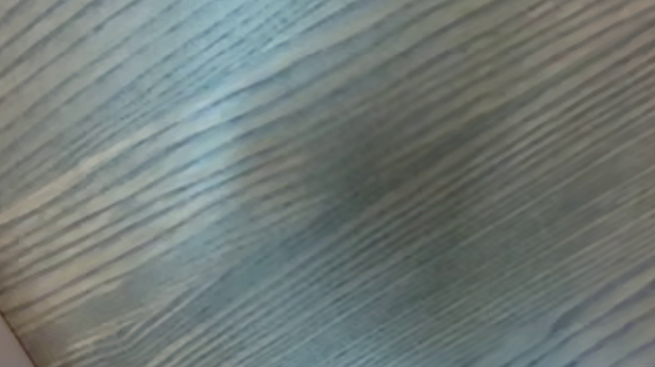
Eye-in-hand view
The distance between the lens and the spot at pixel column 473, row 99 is 0.29m.
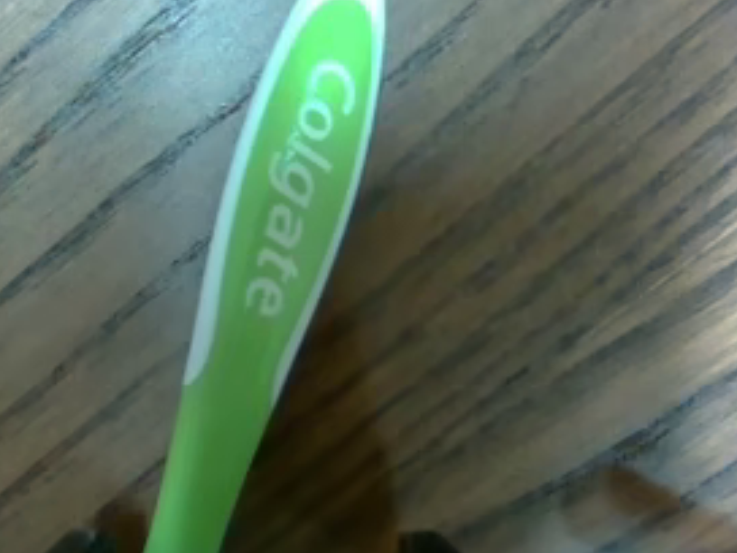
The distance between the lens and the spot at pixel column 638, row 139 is 0.10m.
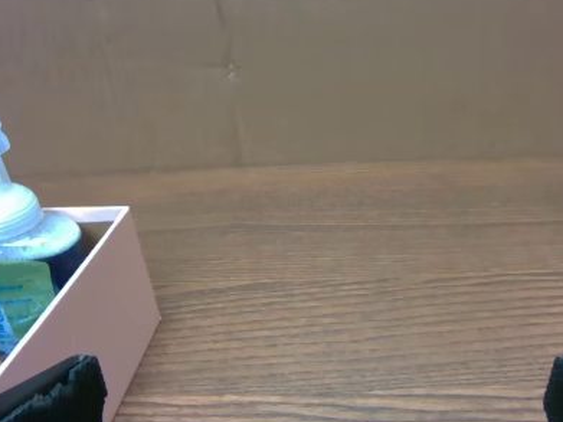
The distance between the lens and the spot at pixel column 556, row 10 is 0.50m.
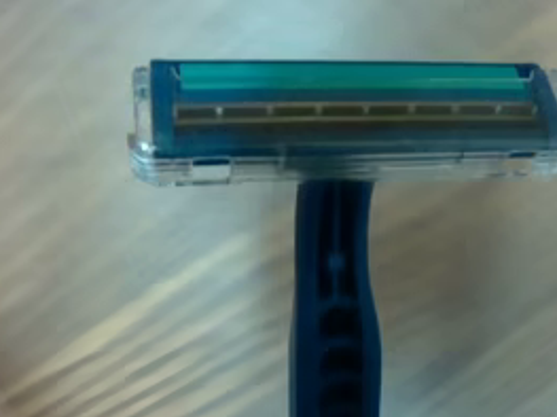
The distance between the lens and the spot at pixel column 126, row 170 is 0.23m.
